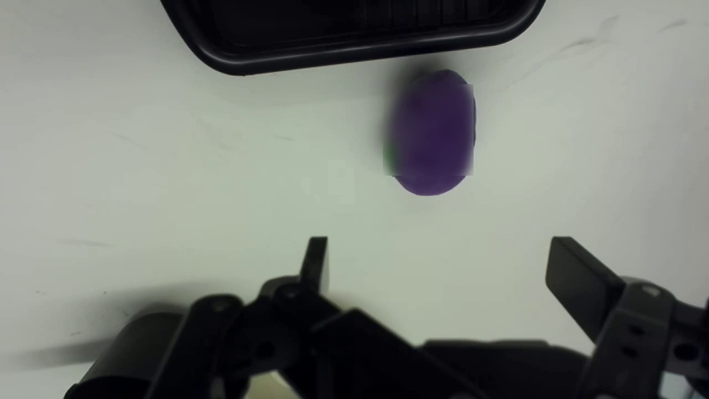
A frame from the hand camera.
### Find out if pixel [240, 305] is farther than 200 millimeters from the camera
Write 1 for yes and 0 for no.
0

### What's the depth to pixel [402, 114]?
27.8 centimeters or so.

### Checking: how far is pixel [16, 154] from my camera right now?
32.2 centimeters or so.

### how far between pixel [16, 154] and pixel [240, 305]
Around 32.5 centimeters, point to point.

